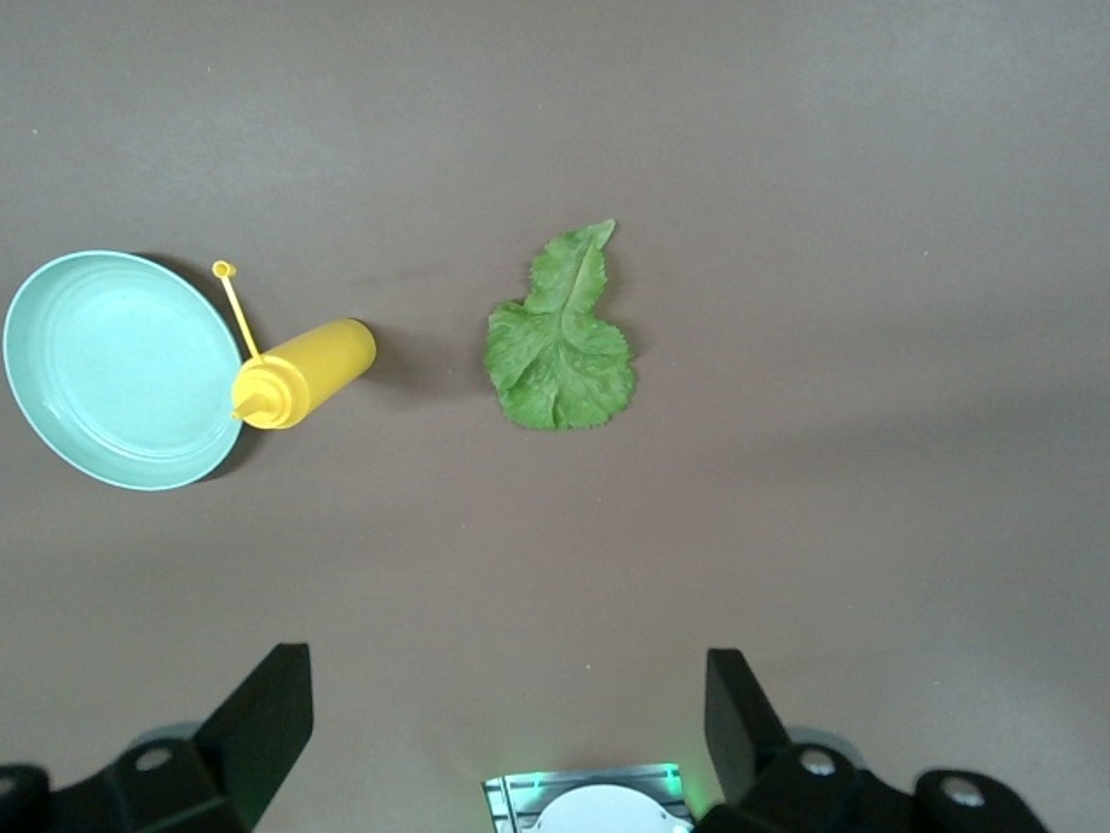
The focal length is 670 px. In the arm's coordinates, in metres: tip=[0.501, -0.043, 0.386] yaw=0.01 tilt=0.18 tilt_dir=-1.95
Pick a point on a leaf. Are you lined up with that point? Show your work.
Leaf: at (557, 360)
Spot straight below the gripper: (573, 363)
Error right in the image ≈ -0.012 m
Error up in the image ≈ 0.002 m
Image right, in the arm's axes = (cos(yaw), sin(yaw)) = (cos(0.01), sin(0.01)) = (1.000, 0.010)
Image up, in the arm's axes = (-sin(yaw), cos(yaw)) = (-0.010, 1.000)
Move = error right × image right + error up × image up = -0.012 × (1.000, 0.010) + 0.002 × (-0.010, 1.000) = (-0.012, 0.002) m
New position = tip + move = (0.501, -0.043) + (-0.012, 0.002) = (0.489, -0.041) m
Length of the move = √((-0.012)² + 0.002²) = 0.012 m
Lined up (within 0.02 m)? 0.012 < 0.02, so yes
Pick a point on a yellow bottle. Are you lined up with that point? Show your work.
Yellow bottle: at (283, 382)
Spot straight below the gripper: (573, 363)
Error right in the image ≈ -0.168 m
Error up in the image ≈ 0.015 m, ignoring height (the point only appears below the landing spot because of the viewpoint)
Image right, in the arm's axes = (cos(yaw), sin(yaw)) = (cos(0.01), sin(0.01)) = (1.000, 0.010)
Image up, in the arm's axes = (-sin(yaw), cos(yaw)) = (-0.010, 1.000)
Move = error right × image right + error up × image up = -0.168 × (1.000, 0.010) + 0.015 × (-0.010, 1.000) = (-0.168, 0.013) m
New position = tip + move = (0.501, -0.043) + (-0.168, 0.013) = (0.333, -0.030) m
Length of the move = √((-0.168)² + 0.013²) = 0.169 m
Lined up (within 0.02 m)? 0.169 ≥ 0.02, so no
